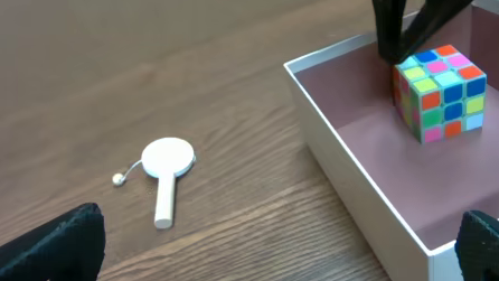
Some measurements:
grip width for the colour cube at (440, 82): 7.7 centimeters
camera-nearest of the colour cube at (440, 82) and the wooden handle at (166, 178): the colour cube
